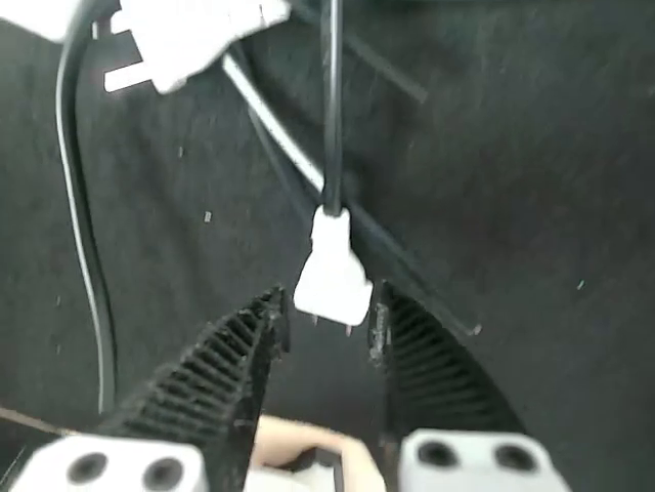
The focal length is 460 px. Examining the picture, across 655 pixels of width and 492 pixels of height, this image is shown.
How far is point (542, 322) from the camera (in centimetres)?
16.3

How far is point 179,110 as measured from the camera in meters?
0.134

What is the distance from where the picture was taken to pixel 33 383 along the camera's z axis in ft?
0.618

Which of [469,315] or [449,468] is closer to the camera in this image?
[449,468]

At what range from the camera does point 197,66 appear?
0.115m

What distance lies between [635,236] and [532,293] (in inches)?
1.37

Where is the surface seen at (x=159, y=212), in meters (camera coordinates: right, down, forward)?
(-0.052, -0.009, 0.150)

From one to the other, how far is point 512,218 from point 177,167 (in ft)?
0.342

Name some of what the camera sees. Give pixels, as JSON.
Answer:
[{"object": "white plug", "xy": [333, 277]}]

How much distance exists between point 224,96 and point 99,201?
0.179ft

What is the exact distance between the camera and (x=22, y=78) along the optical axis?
0.431 ft

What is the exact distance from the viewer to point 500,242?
14.9 cm

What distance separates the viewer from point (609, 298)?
0.157 meters

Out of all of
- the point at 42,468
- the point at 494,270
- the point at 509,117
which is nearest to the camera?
the point at 42,468

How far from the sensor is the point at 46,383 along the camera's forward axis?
0.616ft

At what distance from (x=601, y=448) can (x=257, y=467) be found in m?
0.145

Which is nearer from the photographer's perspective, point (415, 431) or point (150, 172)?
point (415, 431)

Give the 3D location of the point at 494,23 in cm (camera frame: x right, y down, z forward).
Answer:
(4.4, -5.5, 11.9)
